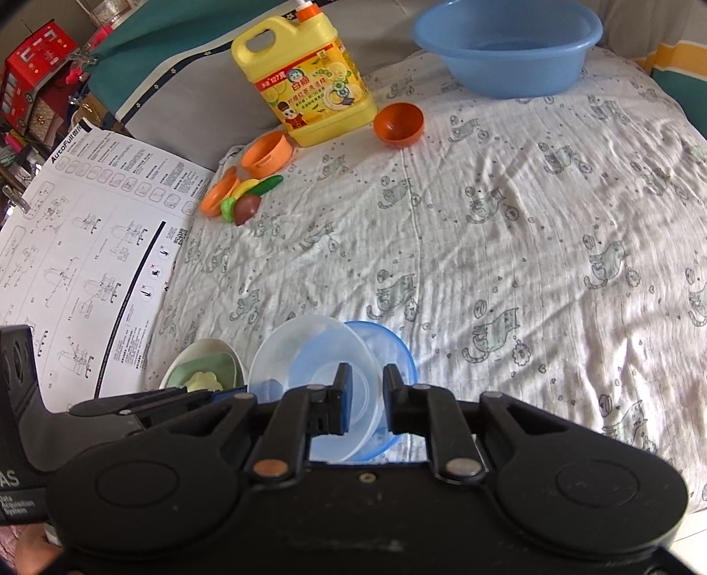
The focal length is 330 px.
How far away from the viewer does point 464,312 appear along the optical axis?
0.25 meters

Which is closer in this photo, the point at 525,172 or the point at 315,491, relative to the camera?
the point at 315,491

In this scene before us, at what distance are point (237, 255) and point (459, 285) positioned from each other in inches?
12.45

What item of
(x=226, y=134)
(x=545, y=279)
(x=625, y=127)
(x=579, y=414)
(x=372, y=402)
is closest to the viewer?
(x=372, y=402)

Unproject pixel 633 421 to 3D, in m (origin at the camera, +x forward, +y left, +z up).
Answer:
(0.153, -0.179, -0.086)

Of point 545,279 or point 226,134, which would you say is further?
point 226,134

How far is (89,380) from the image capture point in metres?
0.41

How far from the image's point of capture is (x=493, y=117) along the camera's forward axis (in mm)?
347

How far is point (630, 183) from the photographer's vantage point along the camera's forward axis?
227 millimetres

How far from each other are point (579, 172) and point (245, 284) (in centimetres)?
39.9

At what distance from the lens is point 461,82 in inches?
15.31

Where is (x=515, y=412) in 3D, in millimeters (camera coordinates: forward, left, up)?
(79, -41, -33)

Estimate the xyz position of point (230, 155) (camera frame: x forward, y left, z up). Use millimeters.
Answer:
(632, 297, 298)

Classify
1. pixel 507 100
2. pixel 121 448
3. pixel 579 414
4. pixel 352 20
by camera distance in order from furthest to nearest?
pixel 352 20
pixel 507 100
pixel 579 414
pixel 121 448

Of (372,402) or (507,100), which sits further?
(507,100)

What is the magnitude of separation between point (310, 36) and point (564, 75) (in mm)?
328

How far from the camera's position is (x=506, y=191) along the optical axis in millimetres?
291

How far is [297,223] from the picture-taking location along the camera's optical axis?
40.8 cm

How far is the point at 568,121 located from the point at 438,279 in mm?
260

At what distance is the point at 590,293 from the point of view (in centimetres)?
20.9

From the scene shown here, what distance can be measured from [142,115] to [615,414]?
3.244 ft

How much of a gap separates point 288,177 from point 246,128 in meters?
0.28

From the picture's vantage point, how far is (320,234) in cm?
37.8
